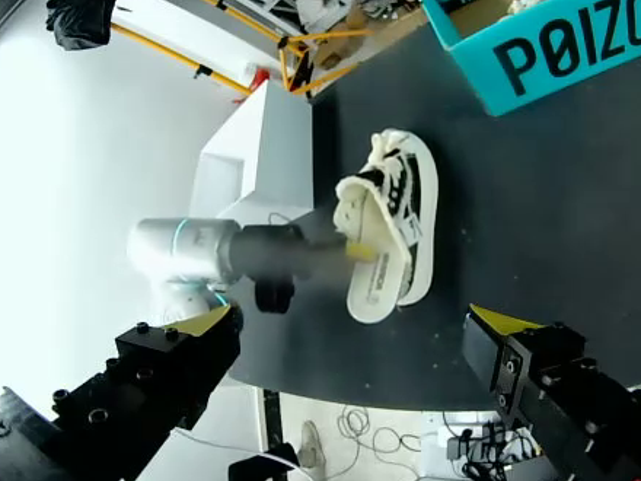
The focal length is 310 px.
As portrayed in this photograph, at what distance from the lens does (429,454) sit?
0.913m

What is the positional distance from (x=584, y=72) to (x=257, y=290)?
20.48 inches

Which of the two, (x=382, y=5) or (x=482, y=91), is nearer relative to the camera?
(x=482, y=91)

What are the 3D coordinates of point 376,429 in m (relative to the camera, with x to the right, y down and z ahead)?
(0.236, 0.904, 1.248)

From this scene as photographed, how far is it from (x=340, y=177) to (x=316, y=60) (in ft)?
6.292

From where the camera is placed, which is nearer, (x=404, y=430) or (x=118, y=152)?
(x=404, y=430)

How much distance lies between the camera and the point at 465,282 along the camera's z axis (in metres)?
0.363

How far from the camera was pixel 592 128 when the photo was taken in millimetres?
248

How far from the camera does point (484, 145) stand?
0.368 meters

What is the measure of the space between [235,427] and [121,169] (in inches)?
64.66

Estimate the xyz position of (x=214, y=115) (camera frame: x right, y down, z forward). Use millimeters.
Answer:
(-765, -852, 1959)

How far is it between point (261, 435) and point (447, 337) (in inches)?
70.53

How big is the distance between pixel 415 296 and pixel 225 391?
1.644 meters

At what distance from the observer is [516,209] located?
1.064ft

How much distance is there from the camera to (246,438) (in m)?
1.617

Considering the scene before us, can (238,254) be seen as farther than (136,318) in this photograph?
No

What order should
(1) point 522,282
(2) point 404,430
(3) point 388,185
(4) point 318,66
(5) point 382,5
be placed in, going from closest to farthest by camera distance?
(1) point 522,282, (3) point 388,185, (2) point 404,430, (5) point 382,5, (4) point 318,66

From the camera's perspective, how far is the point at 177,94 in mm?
1775

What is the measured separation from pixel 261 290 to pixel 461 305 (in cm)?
25.5

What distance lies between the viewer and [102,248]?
4.415 feet

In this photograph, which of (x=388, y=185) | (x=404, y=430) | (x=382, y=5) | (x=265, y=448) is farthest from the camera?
(x=265, y=448)

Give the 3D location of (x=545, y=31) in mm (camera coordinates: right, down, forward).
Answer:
(236, -218, 204)

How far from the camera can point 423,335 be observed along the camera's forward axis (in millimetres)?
394
